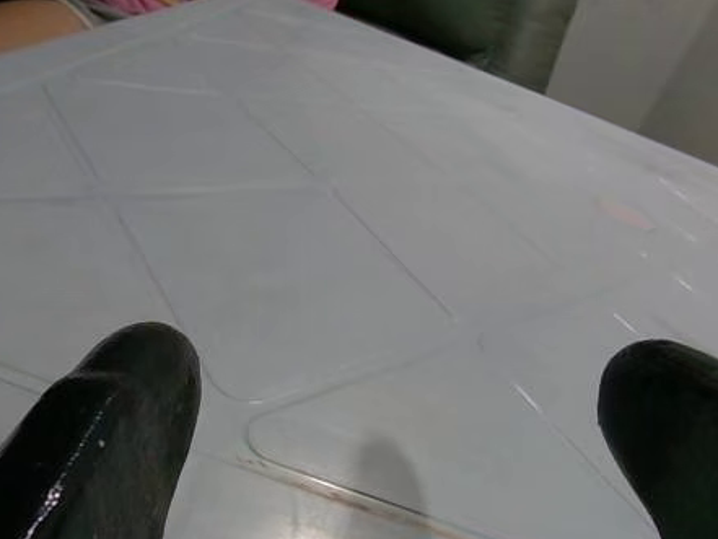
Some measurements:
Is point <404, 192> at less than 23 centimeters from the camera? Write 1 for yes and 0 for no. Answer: 0
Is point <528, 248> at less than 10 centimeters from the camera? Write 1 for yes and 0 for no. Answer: 0
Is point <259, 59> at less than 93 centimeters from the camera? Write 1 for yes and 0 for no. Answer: 1
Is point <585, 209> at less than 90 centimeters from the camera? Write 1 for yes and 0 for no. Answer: 1
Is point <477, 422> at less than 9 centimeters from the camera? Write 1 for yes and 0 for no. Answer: 0
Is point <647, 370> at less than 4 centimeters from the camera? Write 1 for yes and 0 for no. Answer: 0
